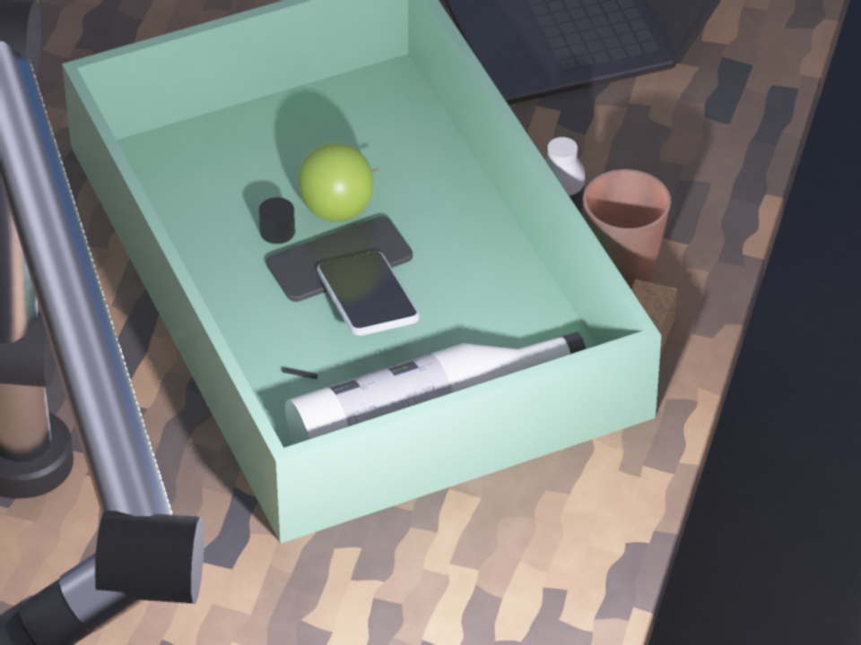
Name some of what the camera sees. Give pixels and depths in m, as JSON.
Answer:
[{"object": "cup", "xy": [628, 219], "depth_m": 3.467}]

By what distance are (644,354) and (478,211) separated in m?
0.35

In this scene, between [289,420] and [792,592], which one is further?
[792,592]

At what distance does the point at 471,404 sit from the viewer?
3.21m

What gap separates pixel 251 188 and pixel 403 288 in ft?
0.82

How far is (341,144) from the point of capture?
3496mm

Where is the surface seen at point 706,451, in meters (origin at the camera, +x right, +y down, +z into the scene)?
(0.272, 0.128, 3.333)

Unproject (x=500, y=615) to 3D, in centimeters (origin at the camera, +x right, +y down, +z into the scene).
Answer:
(6.6, 27.6, 317.4)

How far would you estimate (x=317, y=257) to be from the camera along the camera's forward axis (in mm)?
3482

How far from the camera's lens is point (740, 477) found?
4205 mm

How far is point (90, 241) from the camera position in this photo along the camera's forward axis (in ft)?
11.53

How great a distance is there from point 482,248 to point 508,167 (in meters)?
0.09

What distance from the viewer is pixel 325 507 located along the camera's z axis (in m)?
3.23

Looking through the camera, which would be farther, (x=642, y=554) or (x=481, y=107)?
(x=481, y=107)

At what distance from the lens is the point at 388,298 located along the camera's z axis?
339.2cm

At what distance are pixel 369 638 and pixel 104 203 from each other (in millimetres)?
634

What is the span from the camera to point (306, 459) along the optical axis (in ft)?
10.38
